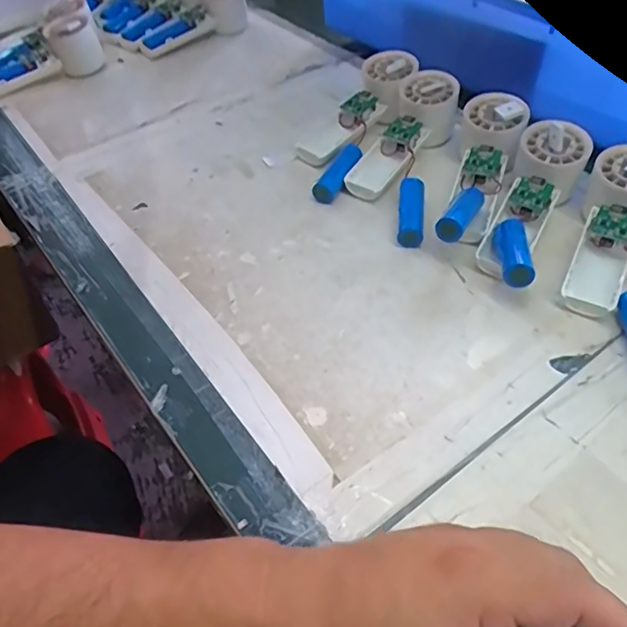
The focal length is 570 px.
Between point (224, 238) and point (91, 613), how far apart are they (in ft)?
1.037

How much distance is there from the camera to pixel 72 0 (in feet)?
2.250

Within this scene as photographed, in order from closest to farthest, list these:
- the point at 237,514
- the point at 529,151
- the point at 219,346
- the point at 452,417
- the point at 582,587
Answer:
the point at 582,587 < the point at 237,514 < the point at 452,417 < the point at 219,346 < the point at 529,151

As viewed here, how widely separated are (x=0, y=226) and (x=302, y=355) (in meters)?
0.258

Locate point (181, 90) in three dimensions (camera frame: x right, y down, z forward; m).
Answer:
(-0.153, -0.258, 0.655)

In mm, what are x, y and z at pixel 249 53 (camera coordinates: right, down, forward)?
(-79, -321, 698)

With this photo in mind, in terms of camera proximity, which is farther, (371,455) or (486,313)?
(486,313)

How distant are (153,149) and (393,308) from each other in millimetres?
320

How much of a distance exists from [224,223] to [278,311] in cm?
11.1

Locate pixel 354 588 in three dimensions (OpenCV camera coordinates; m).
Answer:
(0.016, 0.111, 0.229)

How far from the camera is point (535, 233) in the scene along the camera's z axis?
0.454 metres

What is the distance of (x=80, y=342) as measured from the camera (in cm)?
138.2

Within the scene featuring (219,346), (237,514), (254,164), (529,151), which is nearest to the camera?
(237,514)

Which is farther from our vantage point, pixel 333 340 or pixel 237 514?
pixel 333 340

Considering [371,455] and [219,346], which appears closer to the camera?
[371,455]

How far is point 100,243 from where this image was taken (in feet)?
1.637

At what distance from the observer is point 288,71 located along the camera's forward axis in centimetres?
67.2

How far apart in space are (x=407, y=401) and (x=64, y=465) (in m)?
0.375

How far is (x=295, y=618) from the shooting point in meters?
0.230

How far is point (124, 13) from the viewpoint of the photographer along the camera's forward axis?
751 mm

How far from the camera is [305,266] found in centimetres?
47.1

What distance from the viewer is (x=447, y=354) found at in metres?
0.399

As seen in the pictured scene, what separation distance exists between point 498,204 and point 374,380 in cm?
20.1
